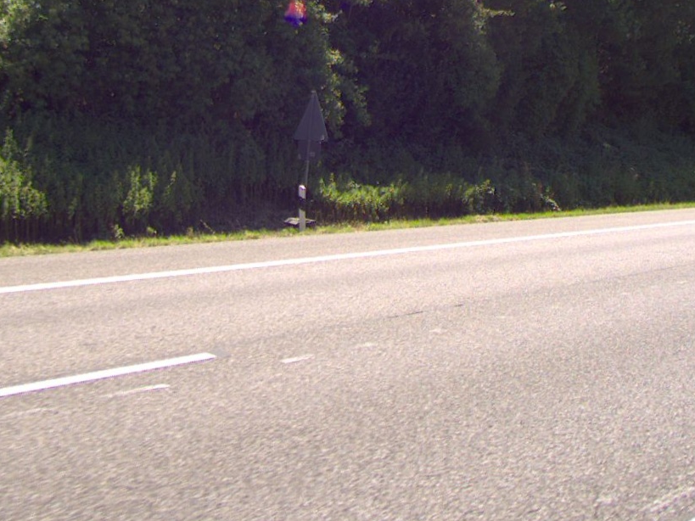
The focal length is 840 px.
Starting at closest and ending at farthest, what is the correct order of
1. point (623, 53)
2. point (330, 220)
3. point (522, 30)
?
point (330, 220), point (522, 30), point (623, 53)

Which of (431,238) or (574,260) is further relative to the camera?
(431,238)

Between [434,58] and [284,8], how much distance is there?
841cm

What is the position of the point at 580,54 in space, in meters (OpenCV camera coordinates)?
(8.78, -7.51, 32.13)

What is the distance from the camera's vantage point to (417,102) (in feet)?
82.3

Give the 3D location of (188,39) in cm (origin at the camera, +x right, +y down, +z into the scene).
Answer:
(-358, -476, 1833)

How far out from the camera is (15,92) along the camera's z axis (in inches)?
659

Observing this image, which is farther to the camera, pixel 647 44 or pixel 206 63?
pixel 647 44

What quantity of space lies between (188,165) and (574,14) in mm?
21128

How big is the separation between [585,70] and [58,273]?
26.5m

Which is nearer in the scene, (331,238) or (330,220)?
(331,238)

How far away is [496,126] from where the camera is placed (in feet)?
88.4

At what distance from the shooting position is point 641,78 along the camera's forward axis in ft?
119

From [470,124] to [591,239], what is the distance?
12.4 meters

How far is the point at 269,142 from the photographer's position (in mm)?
21045

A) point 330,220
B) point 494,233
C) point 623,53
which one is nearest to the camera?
point 494,233

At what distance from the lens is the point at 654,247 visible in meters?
14.5

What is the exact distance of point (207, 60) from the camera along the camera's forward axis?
18.6 m

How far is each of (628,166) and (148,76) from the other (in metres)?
20.5

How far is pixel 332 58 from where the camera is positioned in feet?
71.4

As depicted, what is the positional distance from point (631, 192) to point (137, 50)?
62.0 feet

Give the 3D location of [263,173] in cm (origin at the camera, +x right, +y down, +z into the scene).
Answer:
(-199, -196, 1958)

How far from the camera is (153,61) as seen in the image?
18.0 metres
